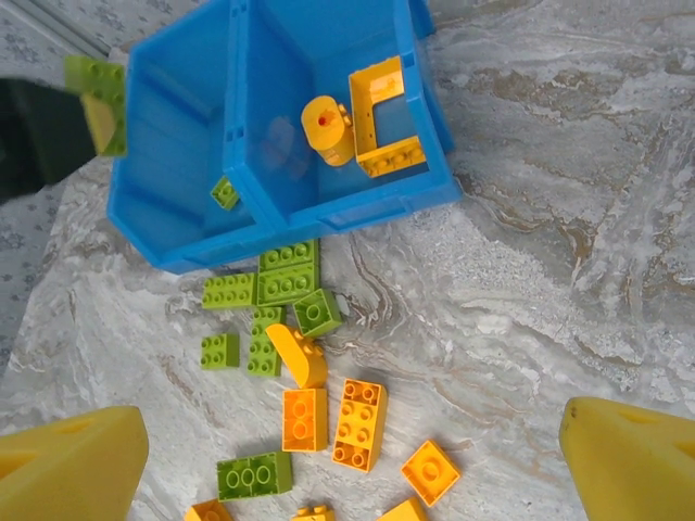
With x increasing toward the image's left edge, which of the lime green brick located at [98, 78] or the orange brick located at [305, 406] has the larger x?
the lime green brick
From this camera angle, which side of the lime green brick located at [98, 78] should you search to find the orange brick located at [305, 406]: right or left?
right
